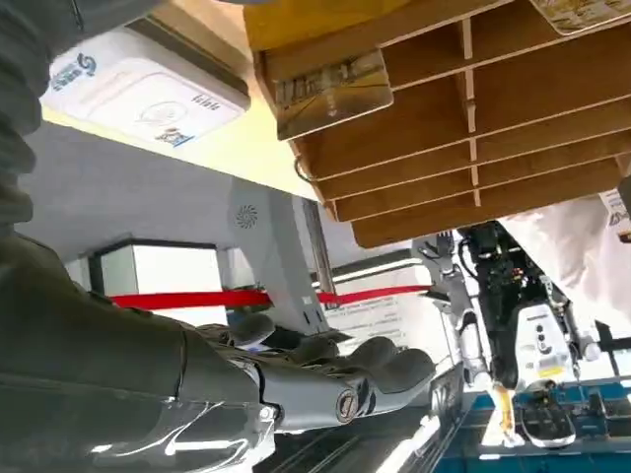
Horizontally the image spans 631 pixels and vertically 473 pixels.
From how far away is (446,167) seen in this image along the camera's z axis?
10.89 inches

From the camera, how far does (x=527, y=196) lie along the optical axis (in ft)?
1.004

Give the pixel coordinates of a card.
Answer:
[333,91]

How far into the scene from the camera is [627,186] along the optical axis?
0.999ft

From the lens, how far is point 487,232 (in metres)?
2.091

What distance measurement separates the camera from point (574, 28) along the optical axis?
16.7 centimetres
